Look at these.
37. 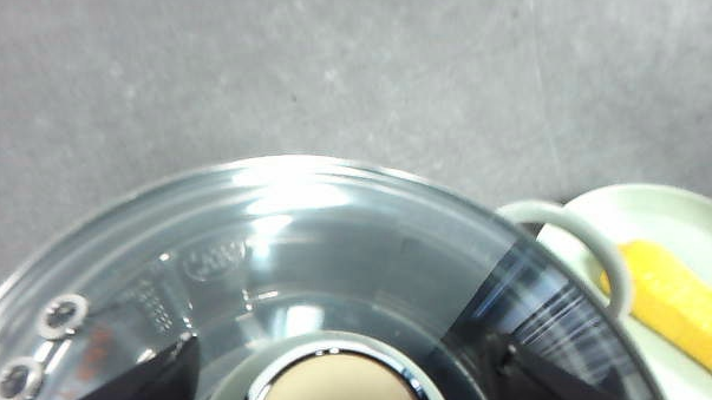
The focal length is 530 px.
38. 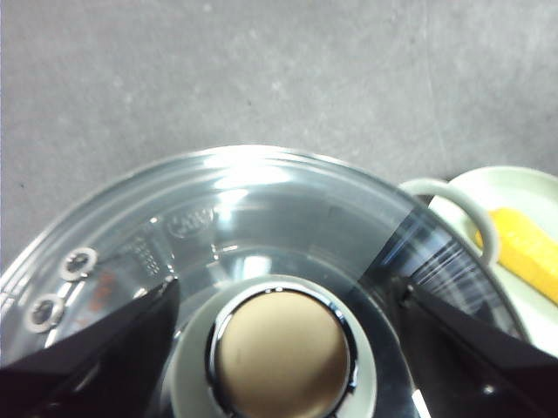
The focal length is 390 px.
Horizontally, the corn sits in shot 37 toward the right.
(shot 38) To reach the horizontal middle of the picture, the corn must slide left.
